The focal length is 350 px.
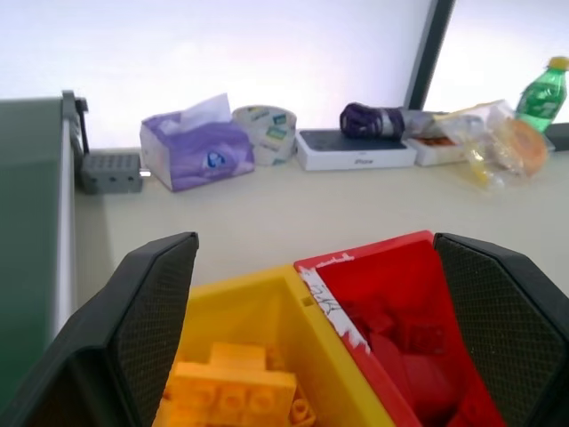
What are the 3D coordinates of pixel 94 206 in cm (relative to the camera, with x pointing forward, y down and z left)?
(39.2, -0.9, 21.2)

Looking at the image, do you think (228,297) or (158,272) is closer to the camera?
(158,272)

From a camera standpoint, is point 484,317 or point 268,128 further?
point 268,128

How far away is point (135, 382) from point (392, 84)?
0.908 metres

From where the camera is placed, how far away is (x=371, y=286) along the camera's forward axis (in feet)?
0.861

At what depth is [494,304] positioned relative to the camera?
0.243ft

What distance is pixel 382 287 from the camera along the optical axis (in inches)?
10.54

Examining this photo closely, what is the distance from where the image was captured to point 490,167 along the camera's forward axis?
0.493 metres

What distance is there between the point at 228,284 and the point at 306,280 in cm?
4.8

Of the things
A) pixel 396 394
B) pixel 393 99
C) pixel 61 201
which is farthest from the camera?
pixel 393 99

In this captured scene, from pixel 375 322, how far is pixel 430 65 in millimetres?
763

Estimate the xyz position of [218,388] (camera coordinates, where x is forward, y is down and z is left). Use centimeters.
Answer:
(18.4, 9.1, 3.4)

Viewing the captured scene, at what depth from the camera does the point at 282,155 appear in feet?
1.661

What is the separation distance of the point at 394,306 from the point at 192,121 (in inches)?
12.61

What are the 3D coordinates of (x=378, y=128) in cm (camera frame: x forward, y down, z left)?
(53.9, -13.3, -14.5)

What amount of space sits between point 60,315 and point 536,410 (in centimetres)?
20.8

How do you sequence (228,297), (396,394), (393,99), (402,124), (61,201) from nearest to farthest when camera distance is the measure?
(396,394)
(228,297)
(61,201)
(402,124)
(393,99)

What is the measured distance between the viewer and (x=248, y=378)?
7.33 inches

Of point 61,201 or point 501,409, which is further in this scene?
point 61,201

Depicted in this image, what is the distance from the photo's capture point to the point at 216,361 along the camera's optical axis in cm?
20.1

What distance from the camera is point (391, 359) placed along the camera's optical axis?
22.4 cm

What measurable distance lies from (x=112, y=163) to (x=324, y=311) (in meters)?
0.330

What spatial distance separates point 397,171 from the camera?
53.0 cm
